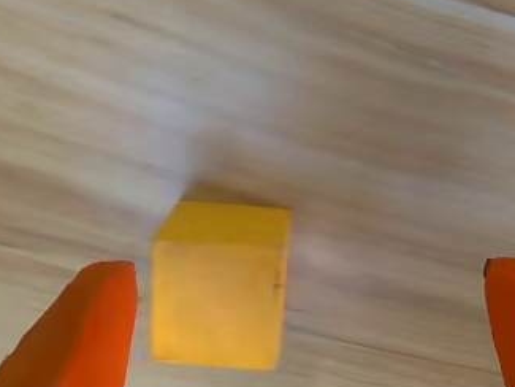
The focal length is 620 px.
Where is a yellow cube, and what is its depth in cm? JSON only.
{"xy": [217, 252], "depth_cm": 17.7}
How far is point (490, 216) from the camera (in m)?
0.210
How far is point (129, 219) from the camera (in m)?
0.214
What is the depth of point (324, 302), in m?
0.223
